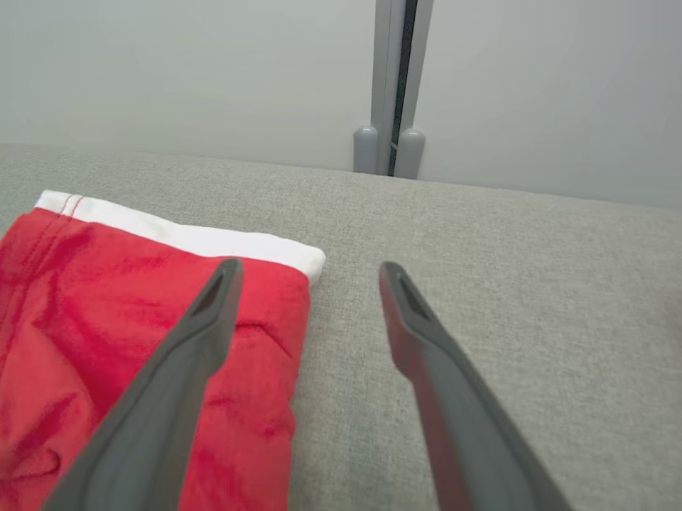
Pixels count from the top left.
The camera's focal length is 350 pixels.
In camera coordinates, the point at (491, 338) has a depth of 19.3 cm.
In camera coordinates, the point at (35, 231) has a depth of 15.2 cm.
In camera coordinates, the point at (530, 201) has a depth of 28.2 cm.
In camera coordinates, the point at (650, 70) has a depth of 40.5 cm.
